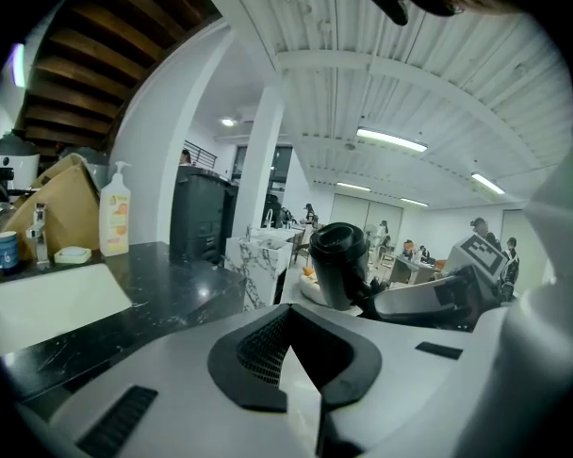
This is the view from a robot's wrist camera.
**Straight-line distance, the point at [182, 122] to the point at [179, 241], in millimetres?**
857

**Need depth of the point at [270, 130] from the camera. In millimetres, please.**
1374

**Point to the glossy black tabletop.**
[166, 277]

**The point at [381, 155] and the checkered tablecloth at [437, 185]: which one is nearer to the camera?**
Not in view

